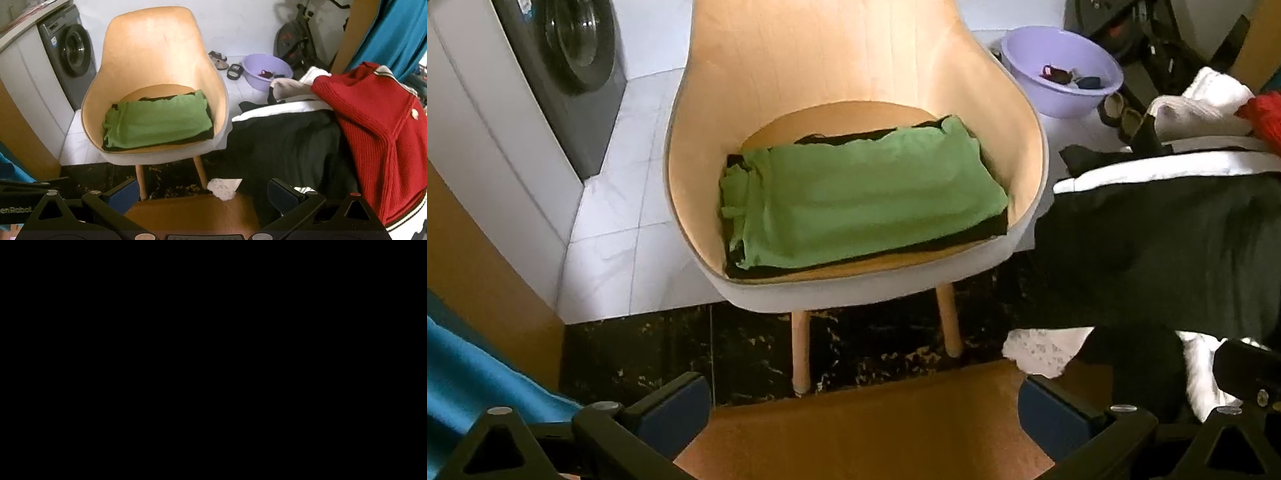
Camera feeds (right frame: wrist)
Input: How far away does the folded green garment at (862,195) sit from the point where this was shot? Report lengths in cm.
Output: 71.6 cm
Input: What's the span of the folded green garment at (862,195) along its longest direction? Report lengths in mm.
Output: 407 mm
